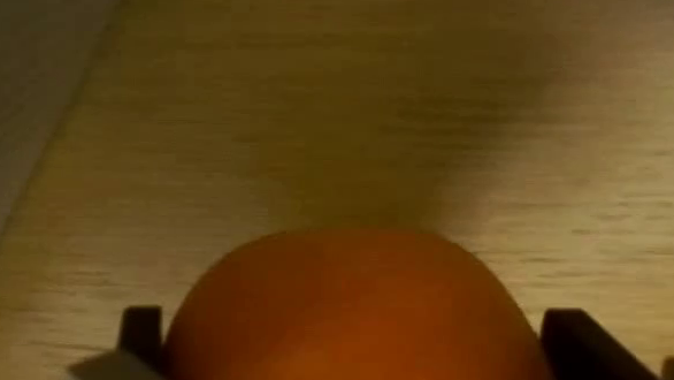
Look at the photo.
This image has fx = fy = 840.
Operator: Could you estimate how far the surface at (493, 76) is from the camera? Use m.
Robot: 0.213 m
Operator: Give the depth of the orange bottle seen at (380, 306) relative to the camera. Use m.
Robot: 0.135 m
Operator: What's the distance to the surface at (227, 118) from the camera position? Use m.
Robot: 0.220 m
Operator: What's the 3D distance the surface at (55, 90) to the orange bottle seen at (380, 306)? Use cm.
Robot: 10.1 cm
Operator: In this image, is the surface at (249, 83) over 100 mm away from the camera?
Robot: yes
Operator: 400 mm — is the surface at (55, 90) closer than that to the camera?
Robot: yes
